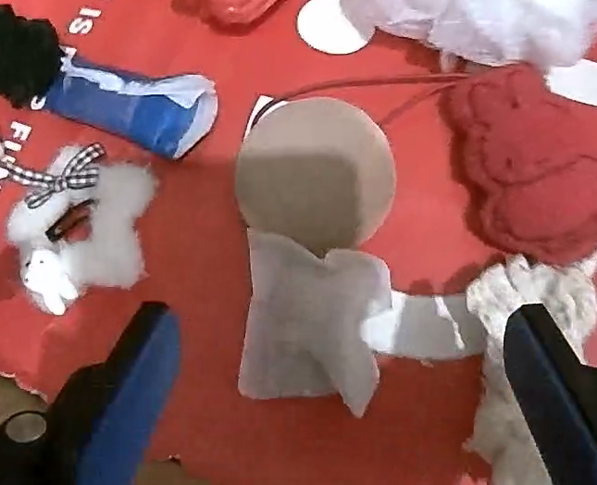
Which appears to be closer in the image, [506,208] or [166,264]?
[506,208]

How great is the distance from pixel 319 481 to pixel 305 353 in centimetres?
4.2

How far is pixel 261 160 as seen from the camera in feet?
0.625

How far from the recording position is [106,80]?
20.3cm

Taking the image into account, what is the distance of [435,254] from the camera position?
184mm

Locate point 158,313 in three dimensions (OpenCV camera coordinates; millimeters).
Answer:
(-28, 15, 112)

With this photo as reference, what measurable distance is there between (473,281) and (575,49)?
0.277 ft

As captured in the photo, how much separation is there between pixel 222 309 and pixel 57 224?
6.8cm

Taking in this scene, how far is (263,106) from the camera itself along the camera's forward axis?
8.16 inches

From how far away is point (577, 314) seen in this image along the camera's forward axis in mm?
146

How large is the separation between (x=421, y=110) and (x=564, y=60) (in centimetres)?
5.5

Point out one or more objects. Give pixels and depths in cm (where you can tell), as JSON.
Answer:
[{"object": "cream crochet scrunchie", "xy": [528, 297]}, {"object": "beige cloth", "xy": [310, 325], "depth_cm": 16.7}, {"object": "red bunny plush", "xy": [538, 167], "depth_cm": 15.7}]

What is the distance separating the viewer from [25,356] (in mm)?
186

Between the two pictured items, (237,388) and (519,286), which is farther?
(237,388)

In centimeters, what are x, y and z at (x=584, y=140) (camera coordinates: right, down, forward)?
(8.6, -2.9, 15.5)

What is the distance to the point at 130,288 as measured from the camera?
0.191 metres

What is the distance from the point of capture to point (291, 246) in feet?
0.583

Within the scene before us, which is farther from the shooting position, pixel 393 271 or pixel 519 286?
pixel 393 271
